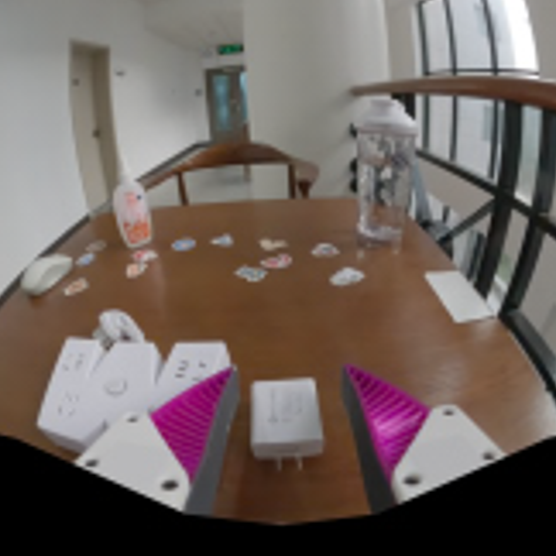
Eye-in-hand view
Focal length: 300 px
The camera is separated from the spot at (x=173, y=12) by 309 cm.
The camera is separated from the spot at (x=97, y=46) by 220 cm.
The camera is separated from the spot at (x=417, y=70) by 458 cm.
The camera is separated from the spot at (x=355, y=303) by 32 cm.
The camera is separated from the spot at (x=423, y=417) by 10 cm.
